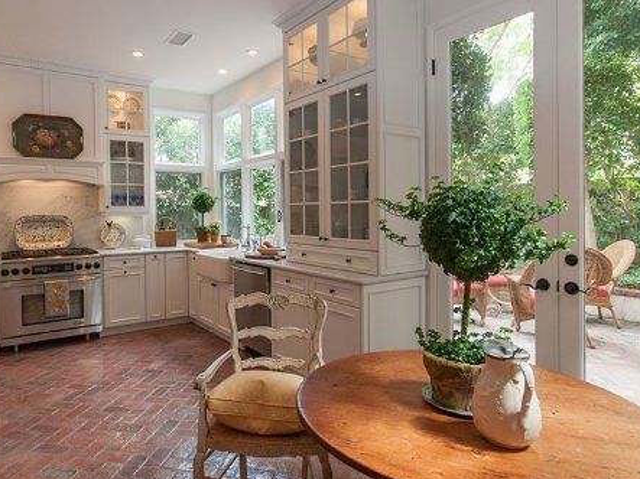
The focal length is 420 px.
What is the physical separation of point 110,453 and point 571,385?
2.26 metres

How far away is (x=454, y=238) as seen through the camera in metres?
1.29

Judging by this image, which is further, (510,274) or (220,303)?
(220,303)

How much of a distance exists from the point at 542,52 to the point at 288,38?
1.93m

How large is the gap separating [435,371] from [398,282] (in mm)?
1671

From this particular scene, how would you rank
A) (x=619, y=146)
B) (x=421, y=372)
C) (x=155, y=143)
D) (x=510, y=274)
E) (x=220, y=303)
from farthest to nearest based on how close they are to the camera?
(x=155, y=143) > (x=220, y=303) > (x=510, y=274) > (x=619, y=146) > (x=421, y=372)

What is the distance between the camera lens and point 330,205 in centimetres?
320

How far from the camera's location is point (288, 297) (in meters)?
2.25

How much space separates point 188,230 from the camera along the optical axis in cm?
567

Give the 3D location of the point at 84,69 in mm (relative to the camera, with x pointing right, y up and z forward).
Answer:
(-2643, 1902, 4278)

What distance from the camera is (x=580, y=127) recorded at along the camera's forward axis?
2.36m

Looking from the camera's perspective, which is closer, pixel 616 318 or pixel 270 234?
pixel 616 318

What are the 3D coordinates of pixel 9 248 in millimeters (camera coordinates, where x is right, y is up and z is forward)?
(-3401, -107, 4206)

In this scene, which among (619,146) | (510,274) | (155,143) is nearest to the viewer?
(619,146)

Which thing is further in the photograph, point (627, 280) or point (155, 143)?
point (155, 143)

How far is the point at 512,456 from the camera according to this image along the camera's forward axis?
1110 millimetres

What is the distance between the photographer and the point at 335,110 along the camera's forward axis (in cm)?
312

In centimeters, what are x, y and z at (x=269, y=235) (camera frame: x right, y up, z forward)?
(-62, 5, 491)

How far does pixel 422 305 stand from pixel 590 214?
119cm

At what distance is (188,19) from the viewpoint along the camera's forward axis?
3.35 metres

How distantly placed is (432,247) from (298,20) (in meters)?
2.73

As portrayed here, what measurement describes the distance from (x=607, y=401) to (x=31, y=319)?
14.4 ft

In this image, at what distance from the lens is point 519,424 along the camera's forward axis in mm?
1107
